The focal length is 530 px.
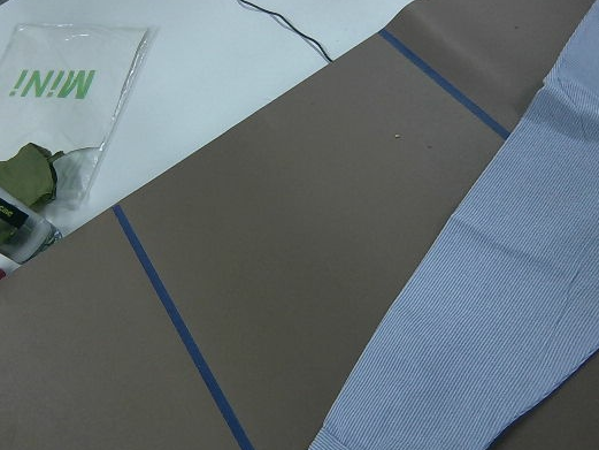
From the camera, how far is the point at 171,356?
54.2 cm

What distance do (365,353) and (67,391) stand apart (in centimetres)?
30.3

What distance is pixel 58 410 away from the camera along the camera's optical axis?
54.1 centimetres

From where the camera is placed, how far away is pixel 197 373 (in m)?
0.528

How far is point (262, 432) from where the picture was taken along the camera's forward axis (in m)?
0.490

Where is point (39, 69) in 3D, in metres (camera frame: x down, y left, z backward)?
(-0.271, 0.453, -0.940)

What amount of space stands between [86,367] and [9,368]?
3.55 inches

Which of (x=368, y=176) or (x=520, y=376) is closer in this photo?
(x=520, y=376)

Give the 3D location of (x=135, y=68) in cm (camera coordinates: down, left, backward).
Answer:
(-26.1, 27.4, -89.7)

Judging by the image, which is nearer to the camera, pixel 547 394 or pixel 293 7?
pixel 547 394

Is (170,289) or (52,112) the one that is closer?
(170,289)

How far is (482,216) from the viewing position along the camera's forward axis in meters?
0.538

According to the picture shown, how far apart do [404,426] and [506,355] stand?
0.366 ft

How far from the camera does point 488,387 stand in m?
0.464

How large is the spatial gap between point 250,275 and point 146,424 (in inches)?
6.79

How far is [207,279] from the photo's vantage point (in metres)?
0.573

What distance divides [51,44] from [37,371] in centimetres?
64.7

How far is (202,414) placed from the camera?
0.509 meters

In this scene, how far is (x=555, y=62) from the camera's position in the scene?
1.978 feet

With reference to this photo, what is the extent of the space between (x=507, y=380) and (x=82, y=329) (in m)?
0.429

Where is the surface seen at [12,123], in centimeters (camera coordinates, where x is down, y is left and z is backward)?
(-16.7, 47.4, -89.1)

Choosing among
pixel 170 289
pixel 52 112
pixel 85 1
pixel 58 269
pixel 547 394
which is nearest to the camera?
pixel 547 394

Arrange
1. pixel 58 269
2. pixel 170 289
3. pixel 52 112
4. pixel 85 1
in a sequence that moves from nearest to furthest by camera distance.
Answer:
pixel 170 289 < pixel 58 269 < pixel 52 112 < pixel 85 1
